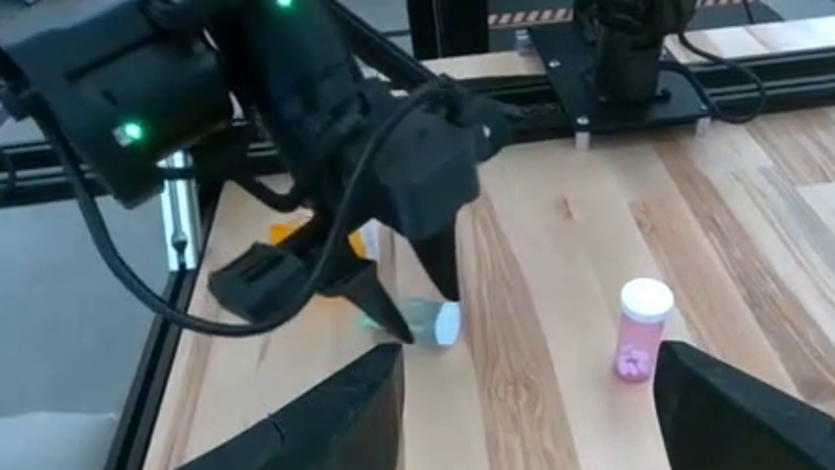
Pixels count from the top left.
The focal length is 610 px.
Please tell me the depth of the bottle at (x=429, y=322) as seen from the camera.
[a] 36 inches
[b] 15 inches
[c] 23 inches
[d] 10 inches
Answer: b
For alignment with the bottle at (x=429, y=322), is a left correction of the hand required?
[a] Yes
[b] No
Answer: a
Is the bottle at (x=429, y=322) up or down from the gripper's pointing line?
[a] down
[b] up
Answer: a
